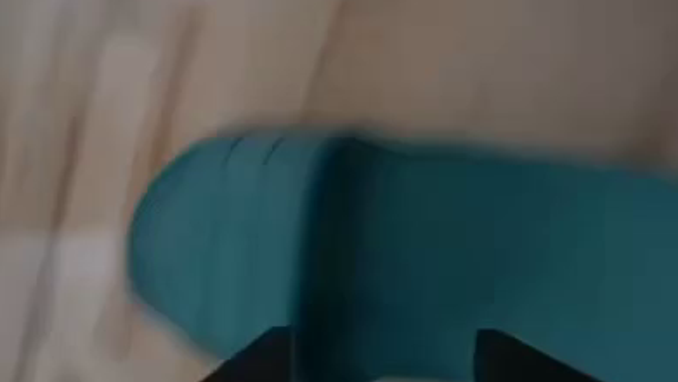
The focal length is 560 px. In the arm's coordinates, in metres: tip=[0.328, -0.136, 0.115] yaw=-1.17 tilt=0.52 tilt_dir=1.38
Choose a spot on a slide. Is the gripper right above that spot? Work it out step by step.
Slide: pixel (555, 273)
Spot straight below the gripper: (484, 294)
Gap right in the image ≈ 0.024 m
Gap up in the image ≈ 0.008 m
Image right, in the arm's axes = (cos(yaw), sin(yaw)) = (cos(-1.17), sin(-1.17)) = (0.390, -0.921)
Image up, in the arm's axes = (-sin(yaw), cos(yaw)) = (0.921, 0.390)
Move = gap right * image right + gap up * image up = 0.024 * (0.390, -0.921) + 0.008 * (0.921, 0.390) = (0.017, -0.019) m
Goal = tip + move = (0.328, -0.136) + (0.017, -0.019) = (0.345, -0.155) m
Distance to move = sqrt(0.017^2 + (-0.019)^2) = 0.025 m
Lined up (within 0.02 m)? 0.025 >= 0.02, so no
